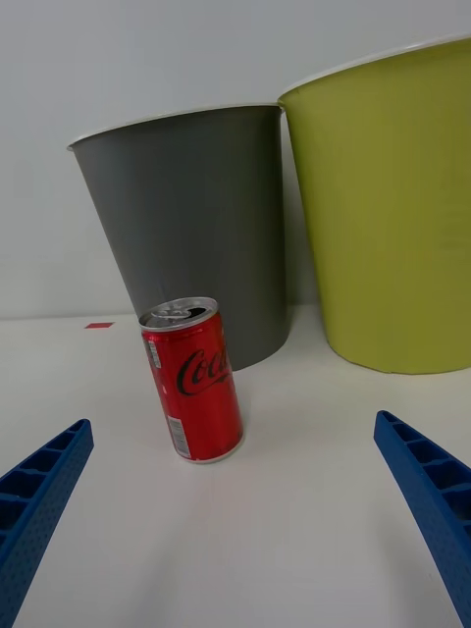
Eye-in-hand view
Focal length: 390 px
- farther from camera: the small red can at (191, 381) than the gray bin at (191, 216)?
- no
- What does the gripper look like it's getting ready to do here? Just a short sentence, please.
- It seems to be reaching for the red can, perhaps to pick it up.
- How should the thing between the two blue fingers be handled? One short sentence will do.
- Grip it gently and keep it upright, since it is thin metal and already open at the top.
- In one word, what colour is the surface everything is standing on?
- White
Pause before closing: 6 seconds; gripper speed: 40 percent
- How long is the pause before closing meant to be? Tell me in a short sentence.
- The pause before closing is 6 seconds.
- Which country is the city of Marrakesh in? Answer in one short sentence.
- Marrakesh is in Morocco.
